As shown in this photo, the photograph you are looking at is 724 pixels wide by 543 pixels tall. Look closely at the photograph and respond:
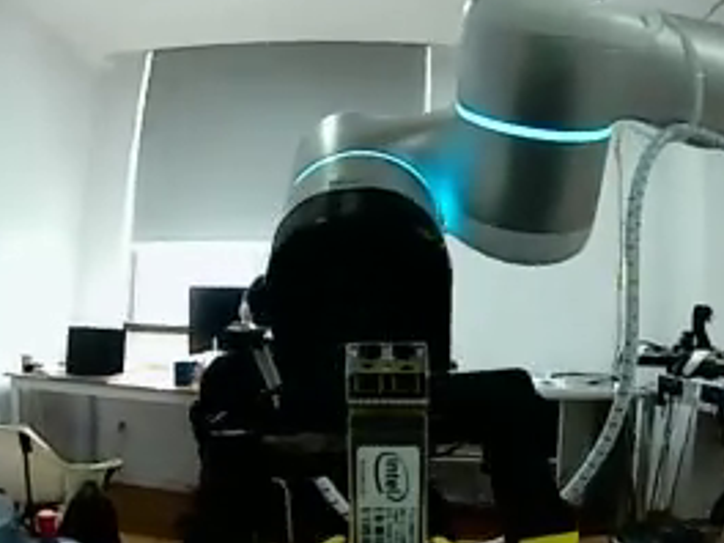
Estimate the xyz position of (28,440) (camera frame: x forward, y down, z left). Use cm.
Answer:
(163.5, 53.4, 112.0)

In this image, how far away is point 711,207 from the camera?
2.764 meters

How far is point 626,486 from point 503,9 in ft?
8.684

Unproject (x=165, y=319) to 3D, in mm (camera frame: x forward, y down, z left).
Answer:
(3053, 250, 1084)

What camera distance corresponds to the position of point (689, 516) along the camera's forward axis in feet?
6.314

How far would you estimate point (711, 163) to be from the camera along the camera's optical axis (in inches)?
110.16

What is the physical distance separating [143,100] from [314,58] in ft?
3.391

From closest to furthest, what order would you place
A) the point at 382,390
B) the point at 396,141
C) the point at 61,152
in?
1. the point at 382,390
2. the point at 396,141
3. the point at 61,152

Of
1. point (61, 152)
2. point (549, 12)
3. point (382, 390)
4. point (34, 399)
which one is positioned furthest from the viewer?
point (61, 152)

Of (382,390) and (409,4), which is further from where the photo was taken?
(409,4)

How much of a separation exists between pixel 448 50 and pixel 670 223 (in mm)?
1550

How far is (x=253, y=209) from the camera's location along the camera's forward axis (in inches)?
120.21

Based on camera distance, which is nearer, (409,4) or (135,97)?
(409,4)

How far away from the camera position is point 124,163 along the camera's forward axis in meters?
3.128

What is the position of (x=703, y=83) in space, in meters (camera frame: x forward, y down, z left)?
(0.308, -0.125, -0.215)

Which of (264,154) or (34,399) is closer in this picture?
(34,399)

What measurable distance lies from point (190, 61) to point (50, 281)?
1.482m

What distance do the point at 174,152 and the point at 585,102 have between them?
311.9cm

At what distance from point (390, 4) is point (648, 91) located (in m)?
2.644

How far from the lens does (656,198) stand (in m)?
2.834

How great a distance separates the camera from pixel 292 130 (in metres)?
3.077

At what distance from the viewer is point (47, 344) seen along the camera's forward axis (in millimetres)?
2710

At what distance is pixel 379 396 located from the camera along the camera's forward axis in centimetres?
9.7
